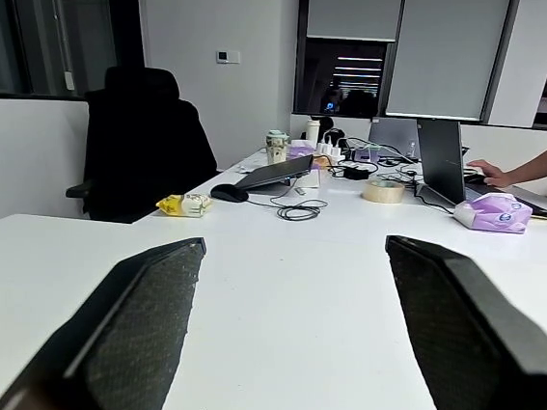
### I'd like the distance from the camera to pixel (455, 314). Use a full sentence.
Relative to the camera, pixel (455, 314) sits at a depth of 59 millimeters.

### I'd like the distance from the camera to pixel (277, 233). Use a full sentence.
Relative to the camera, pixel (277, 233) sits at a depth of 560 millimeters.

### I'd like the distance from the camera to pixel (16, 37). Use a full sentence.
Relative to the camera, pixel (16, 37) sits at a depth of 1380 millimeters.

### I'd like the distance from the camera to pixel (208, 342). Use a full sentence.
Relative to the camera, pixel (208, 342) sits at a depth of 286 millimeters.

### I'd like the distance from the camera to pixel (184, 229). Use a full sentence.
Relative to the camera, pixel (184, 229) sits at a depth of 556 millimeters.

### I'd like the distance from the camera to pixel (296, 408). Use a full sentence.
Relative to the camera, pixel (296, 408) sits at a depth of 222 millimeters.

